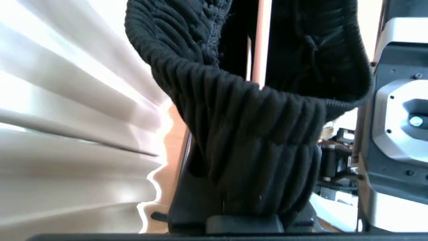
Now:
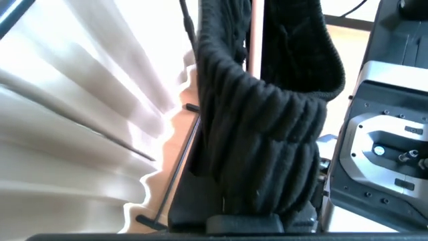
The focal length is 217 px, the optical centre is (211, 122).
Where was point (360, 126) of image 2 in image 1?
[392, 97]
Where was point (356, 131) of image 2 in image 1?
[387, 103]
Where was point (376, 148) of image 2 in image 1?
[412, 120]
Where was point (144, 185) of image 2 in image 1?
[153, 182]
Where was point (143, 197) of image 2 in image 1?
[154, 193]
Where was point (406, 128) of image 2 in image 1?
out of view
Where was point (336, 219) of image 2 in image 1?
[381, 205]
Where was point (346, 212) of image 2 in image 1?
[389, 197]
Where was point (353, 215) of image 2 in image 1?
[400, 201]
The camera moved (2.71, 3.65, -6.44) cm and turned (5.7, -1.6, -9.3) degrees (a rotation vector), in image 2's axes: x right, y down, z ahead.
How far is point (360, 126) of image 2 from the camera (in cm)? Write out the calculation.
In image 1: (392, 97)
Lens distortion: small
With the camera's turn undone = (392, 97) rotated by (-5.7, 1.6, 9.3) degrees = (403, 149)
Disparity in x = 403 - 360 = 43 px
Pixels from centre = 403 - 211 = 192 px
Depth = (focal length * move right - pixels from centre * move ahead) / disparity = (217 * 2.71 - 192 * (-6.44)) / 43 = (588.07 - (-1236.48)) / 43 = 1824.55 / 43 = 42.4 cm
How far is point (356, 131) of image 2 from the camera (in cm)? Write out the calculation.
In image 1: (387, 103)
Lens distortion: small
With the camera's turn undone = (387, 103) rotated by (-5.7, 1.6, 9.3) degrees = (397, 154)
Disparity in x = 397 - 356 = 41 px
Pixels from centre = 397 - 211 = 186 px
Depth = (focal length * move right - pixels from centre * move ahead) / disparity = (217 * 2.71 - 186 * (-6.44)) / 41 = (588.07 - (-1197.84)) / 41 = 1785.91 / 41 = 43.6 cm
